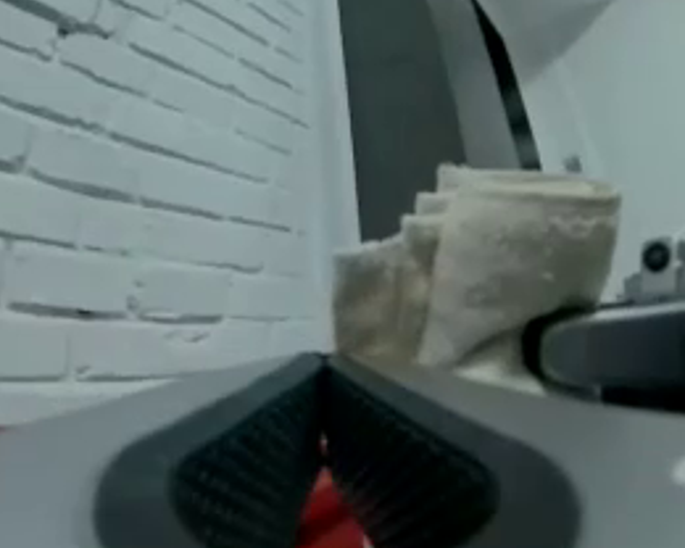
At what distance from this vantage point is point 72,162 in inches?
13.11

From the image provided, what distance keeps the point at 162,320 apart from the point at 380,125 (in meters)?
0.46

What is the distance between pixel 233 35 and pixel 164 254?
1.174 ft

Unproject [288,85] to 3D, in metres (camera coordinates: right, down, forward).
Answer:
(-0.088, -0.312, 0.605)

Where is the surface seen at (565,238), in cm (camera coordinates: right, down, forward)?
(7.8, -0.9, 13.3)

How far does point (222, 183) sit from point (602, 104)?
2951mm

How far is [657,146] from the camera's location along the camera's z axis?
221.6cm

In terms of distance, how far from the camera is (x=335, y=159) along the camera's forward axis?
0.65 metres

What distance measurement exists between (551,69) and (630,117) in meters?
0.69

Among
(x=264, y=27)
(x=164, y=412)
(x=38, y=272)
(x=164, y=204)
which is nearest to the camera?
(x=164, y=412)

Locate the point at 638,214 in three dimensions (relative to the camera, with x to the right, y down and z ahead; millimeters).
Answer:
(1965, -284, 2343)

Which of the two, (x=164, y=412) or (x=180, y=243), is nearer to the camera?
(x=164, y=412)

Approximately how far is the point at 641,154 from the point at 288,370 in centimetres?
306.5

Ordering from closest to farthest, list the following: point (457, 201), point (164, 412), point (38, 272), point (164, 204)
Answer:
point (164, 412)
point (457, 201)
point (38, 272)
point (164, 204)

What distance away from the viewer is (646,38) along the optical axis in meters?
2.13

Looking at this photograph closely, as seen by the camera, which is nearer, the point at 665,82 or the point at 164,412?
the point at 164,412

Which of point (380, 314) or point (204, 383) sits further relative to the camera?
point (380, 314)

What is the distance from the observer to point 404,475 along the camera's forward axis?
0.09 m

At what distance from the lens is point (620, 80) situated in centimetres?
229.4

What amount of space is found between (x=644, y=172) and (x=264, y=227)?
2803 mm

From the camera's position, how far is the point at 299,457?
108 millimetres

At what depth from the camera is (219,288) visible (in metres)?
0.47

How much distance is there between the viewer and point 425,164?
58.4cm
